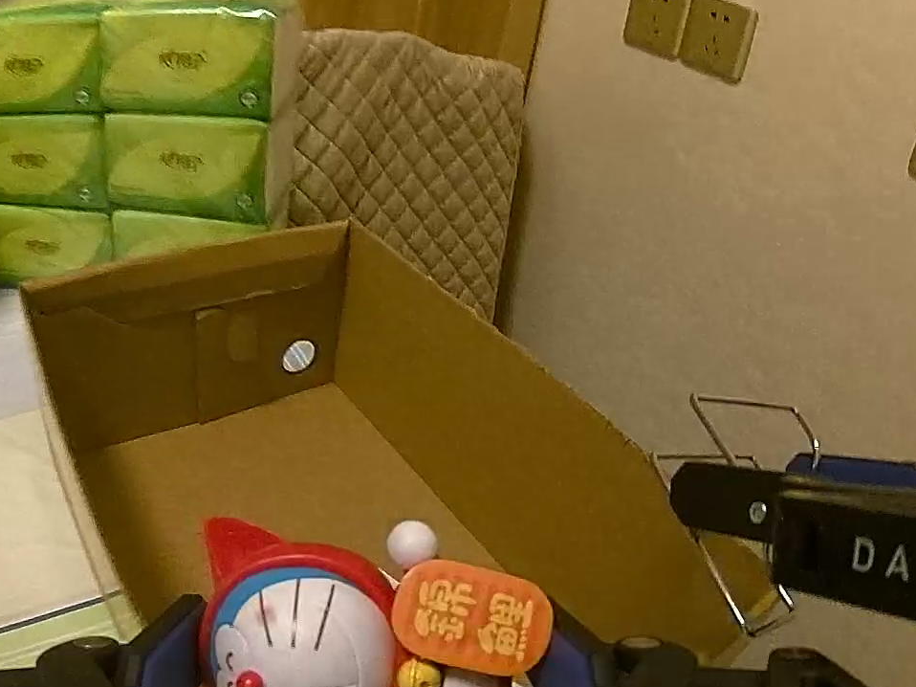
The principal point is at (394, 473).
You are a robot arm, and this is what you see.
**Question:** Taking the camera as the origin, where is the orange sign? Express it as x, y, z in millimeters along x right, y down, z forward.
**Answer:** (17, 33, 127)

